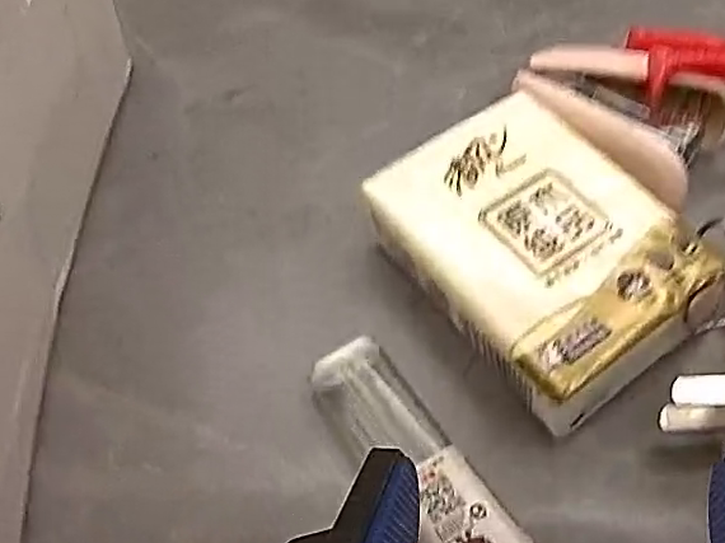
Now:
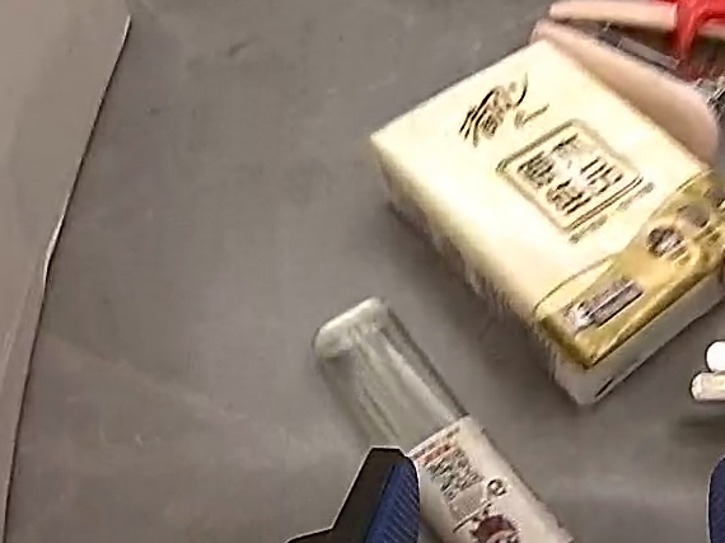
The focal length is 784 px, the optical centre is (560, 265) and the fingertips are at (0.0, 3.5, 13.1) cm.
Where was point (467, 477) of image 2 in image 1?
[451, 501]
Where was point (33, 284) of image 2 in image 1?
[45, 321]
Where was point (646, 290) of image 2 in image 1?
[615, 331]
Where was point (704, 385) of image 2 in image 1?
[670, 417]
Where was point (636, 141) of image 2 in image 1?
[607, 189]
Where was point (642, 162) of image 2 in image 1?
[613, 209]
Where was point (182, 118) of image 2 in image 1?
[181, 162]
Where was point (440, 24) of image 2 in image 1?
[427, 72]
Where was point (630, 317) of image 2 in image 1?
[599, 355]
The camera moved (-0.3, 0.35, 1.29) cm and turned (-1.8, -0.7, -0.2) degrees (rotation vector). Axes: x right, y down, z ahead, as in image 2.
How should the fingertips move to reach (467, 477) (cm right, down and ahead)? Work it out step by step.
In image 1: (451, 501)
Lens distortion: small
With the camera's turn undone = (451, 501) rotated by (1.8, 0.7, 0.2) degrees = (461, 474)
Disparity in x = 461 - 467 = -6 px, too small to triangulate
Depth by eye ~ 14.0 cm
Right of the camera = (x - centre x) * depth / focal length = (467 - 560) * 14.0 / 784 = -1.7 cm
Down from the camera = (y - centre y) * depth / focal length = (477 - 265) * 14.0 / 784 = 3.8 cm
From the fingertips = (right, down, depth) - fingertips = (-1.7, 3.8, 14.0) - (0.0, 3.5, 13.1) = (-1.7, 0.3, 0.9) cm
Between the fingers? maybe
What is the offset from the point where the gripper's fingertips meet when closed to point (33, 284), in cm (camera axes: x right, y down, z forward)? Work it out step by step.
In image 1: (45, 321)
Lens distortion: large, but it has little effect on this depth
With the camera's turn undone = (45, 321) rotated by (1.8, 0.7, 0.2) degrees = (59, 294)
Disparity in x = 59 - 33 = 26 px
Pixels from centre = 59 - 560 = -501 px
Depth = (focal length * move right - pixels from centre * move ahead) / disparity = (784 * (-0.3) - (-501) * 1.29) / 26 = (-235.2 - (-646.29)) / 26 = 411.09 / 26 = 15.8 cm
Right of the camera ~ -12.7 cm
Down from the camera ~ 0.5 cm
From the fingertips = (right, down, depth) - fingertips = (-12.7, 0.5, 15.8) - (0.0, 3.5, 13.1) = (-12.7, -3.0, 2.7) cm
Between the fingers? no
